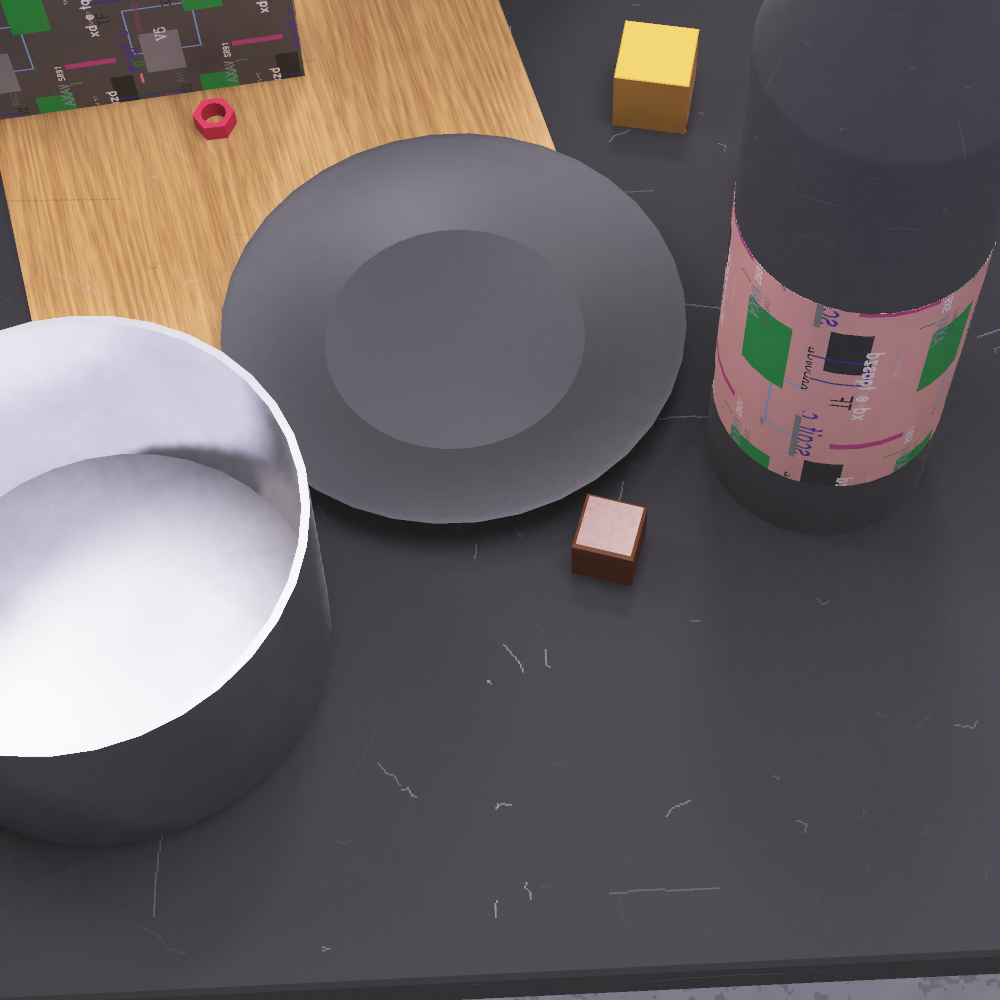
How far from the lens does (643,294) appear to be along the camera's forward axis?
0.821 metres

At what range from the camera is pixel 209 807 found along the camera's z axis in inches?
28.63

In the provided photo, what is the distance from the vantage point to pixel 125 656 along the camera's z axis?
76.1cm

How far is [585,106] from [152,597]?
0.973ft

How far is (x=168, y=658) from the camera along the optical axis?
2.493 ft

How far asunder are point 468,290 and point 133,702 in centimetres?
22.2

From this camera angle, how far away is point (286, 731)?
2.403 feet

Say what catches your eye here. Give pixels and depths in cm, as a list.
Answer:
- cube [609,539]: 75.9 cm
- plate [458,326]: 82.7 cm

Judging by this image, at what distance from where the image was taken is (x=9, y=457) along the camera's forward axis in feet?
2.563

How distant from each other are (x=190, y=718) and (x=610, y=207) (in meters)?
0.305

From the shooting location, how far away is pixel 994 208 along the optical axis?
62.1 cm

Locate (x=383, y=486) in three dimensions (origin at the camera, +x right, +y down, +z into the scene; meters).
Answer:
(-0.045, -0.005, 0.781)

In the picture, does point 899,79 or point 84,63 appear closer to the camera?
point 899,79

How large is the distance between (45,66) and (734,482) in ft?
1.146

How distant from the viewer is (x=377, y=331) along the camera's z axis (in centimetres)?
82.7

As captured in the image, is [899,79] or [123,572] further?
[123,572]

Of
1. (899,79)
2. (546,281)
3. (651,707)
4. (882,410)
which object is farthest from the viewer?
(546,281)

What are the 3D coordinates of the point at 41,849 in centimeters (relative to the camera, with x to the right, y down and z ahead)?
(-16.7, 12.7, 73.2)
